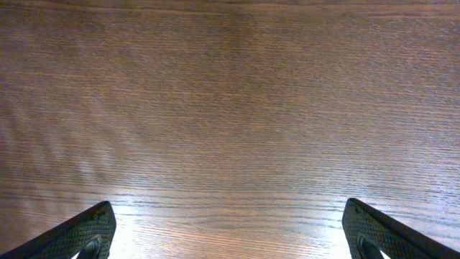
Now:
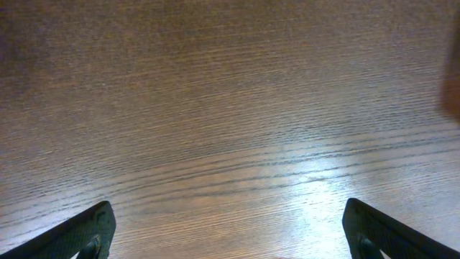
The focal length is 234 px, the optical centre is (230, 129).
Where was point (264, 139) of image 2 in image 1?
[431, 195]
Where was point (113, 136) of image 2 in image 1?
[294, 158]
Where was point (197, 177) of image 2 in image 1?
hidden
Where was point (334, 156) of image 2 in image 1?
out of view
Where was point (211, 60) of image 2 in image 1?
[409, 114]
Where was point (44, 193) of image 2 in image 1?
[218, 190]
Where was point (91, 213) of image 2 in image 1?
on the gripper
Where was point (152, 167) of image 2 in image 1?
[314, 193]
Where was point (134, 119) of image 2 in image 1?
[318, 149]
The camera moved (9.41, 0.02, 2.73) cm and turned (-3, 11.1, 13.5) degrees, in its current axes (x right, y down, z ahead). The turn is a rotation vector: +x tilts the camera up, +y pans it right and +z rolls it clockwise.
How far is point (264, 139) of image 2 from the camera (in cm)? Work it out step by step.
In image 1: (431, 195)
Lens distortion: small
Without the rotation = (431, 195) rotated by (3, -11.1, -13.5) degrees = (369, 137)
Disparity in x = 369 − 264 = 105 px
Pixels from centre = 369 − 230 = 139 px
Depth = (focal length × move right − pixels from centre × move ahead) ÷ disparity = (234 × 9.41 − 139 × 2.73) ÷ 105 = (2201.94 − 379.47) ÷ 105 = 1822.47 ÷ 105 = 17.4 cm
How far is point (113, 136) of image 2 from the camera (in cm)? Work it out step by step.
In image 1: (294, 158)
Lens distortion: small
Without the rotation = (294, 158) rotated by (3, -11.1, -13.5) degrees = (251, 135)
Disparity in x = 251 − 113 = 138 px
Pixels from centre = 251 − 230 = 21 px
Depth = (focal length × move right − pixels from centre × move ahead) ÷ disparity = (234 × 9.41 − 21 × 2.73) ÷ 138 = (2201.94 − 57.33) ÷ 138 = 2144.61 ÷ 138 = 15.5 cm
